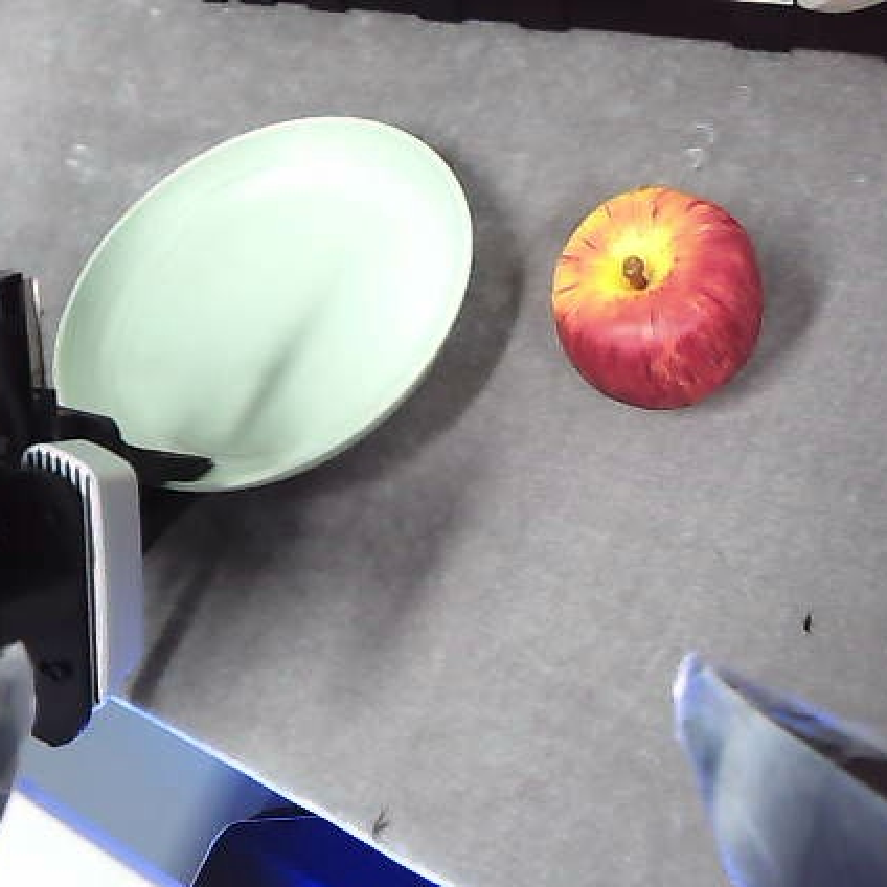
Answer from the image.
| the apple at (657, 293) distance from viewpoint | 308 mm. |
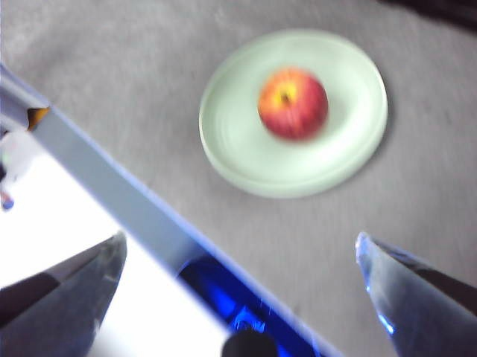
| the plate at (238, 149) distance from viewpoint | 387 mm. |
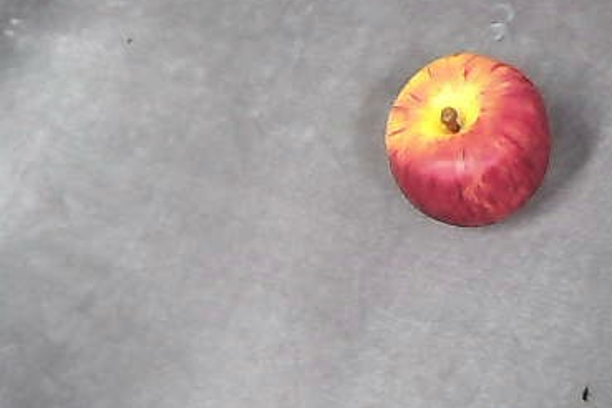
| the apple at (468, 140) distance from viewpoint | 312 mm. |
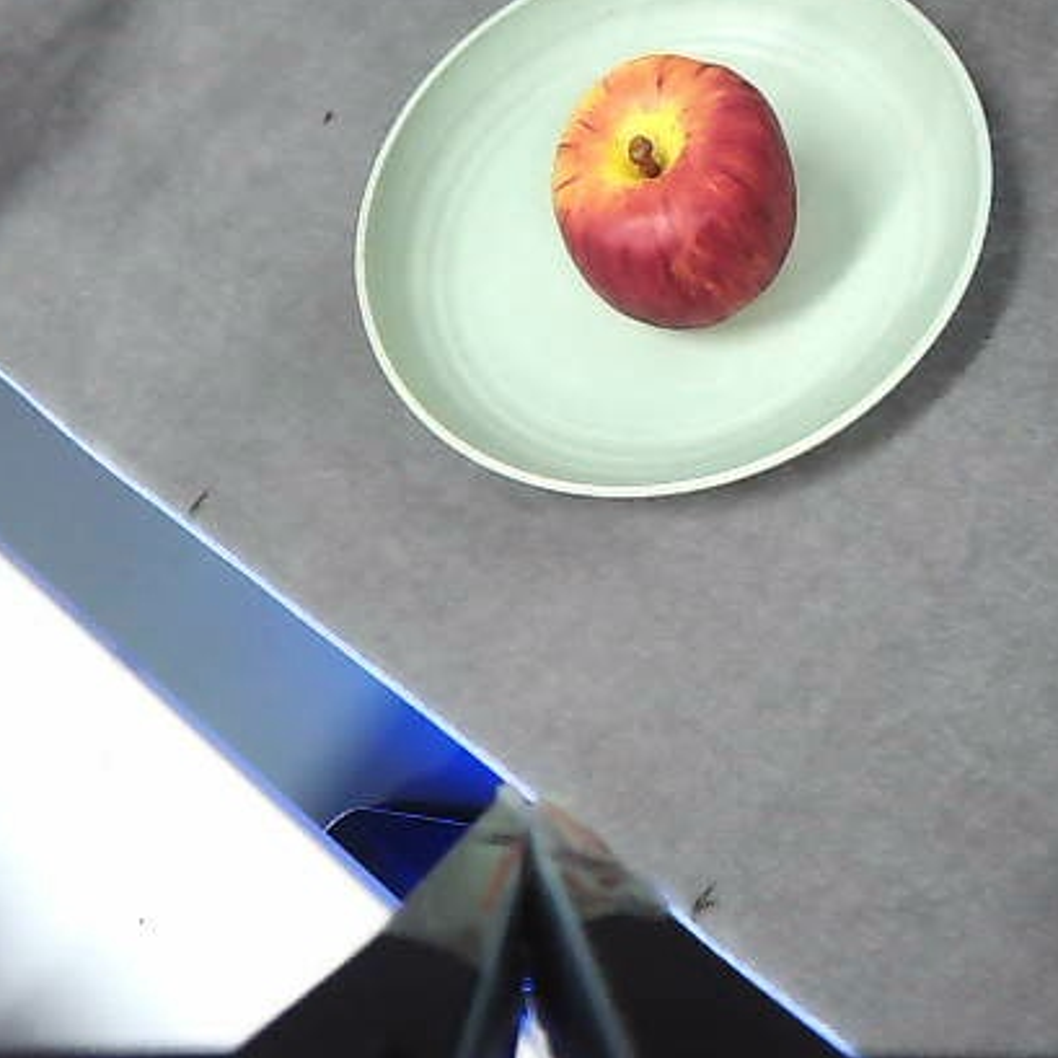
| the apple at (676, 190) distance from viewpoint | 323 mm. |
